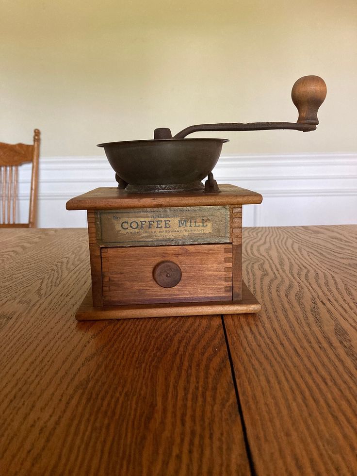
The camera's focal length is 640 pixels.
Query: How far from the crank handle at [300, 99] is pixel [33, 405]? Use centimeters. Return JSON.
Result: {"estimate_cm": 34.8}
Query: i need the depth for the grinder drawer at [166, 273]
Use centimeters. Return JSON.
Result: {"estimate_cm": 54.9}
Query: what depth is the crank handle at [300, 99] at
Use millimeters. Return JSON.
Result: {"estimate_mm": 572}
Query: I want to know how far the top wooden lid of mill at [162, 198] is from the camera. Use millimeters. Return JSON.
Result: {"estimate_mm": 528}
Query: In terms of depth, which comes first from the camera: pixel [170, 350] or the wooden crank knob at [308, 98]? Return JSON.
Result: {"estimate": "pixel [170, 350]"}
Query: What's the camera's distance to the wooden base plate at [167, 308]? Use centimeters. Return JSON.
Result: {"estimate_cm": 54.1}
